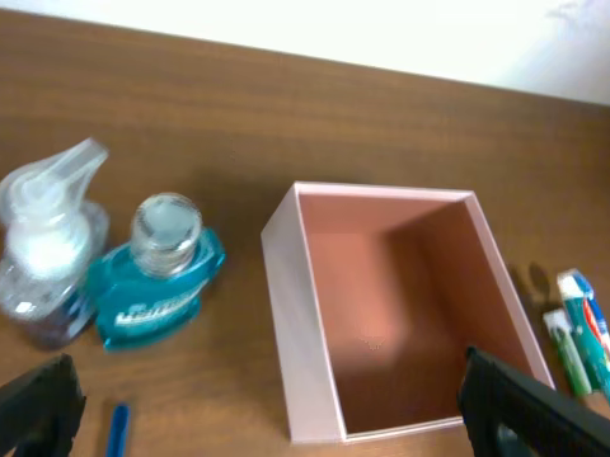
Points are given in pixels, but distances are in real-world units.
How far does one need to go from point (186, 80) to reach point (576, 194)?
0.59 metres

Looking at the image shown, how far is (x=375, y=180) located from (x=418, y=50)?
23.9 centimetres

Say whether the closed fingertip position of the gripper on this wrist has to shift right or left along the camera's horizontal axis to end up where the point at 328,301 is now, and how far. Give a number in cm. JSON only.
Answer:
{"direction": "right", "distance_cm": 3.0}

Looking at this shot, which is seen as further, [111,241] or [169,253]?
[111,241]

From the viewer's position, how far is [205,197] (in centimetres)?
41.0

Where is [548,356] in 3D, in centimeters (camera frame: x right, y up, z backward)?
(27.0, -14.3, -47.7)

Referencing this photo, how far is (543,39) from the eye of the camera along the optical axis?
0.64m

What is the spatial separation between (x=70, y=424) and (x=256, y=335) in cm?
28.0

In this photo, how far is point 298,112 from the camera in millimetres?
517

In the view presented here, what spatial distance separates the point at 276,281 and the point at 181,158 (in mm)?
166

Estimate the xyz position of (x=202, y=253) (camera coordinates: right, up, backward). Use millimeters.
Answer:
(-59, -14, -235)

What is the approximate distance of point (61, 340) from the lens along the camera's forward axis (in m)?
0.28

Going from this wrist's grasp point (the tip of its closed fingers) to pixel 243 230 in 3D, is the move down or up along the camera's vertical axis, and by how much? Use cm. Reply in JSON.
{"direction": "up", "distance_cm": 3.2}

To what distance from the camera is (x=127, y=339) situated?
29.3 cm

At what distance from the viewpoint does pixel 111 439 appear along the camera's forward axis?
11.00 inches

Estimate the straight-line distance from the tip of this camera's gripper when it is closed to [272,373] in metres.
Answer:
0.27

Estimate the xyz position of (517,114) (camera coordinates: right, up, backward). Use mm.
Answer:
(349, 188, -704)

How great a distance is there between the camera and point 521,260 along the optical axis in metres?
0.54

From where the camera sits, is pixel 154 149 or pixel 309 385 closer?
pixel 309 385

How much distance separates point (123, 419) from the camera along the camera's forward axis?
28.8cm

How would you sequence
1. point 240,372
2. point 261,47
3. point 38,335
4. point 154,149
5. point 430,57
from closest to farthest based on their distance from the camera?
1. point 38,335
2. point 240,372
3. point 154,149
4. point 261,47
5. point 430,57

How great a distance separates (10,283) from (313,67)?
1.534 feet

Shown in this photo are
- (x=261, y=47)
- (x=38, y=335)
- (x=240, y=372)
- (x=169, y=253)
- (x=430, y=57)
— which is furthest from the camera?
(x=430, y=57)

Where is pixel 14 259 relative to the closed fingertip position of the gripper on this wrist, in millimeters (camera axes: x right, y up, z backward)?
(-146, 17, -112)

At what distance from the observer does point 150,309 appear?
0.785ft

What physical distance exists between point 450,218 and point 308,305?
201mm

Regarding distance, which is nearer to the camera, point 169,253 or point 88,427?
point 169,253
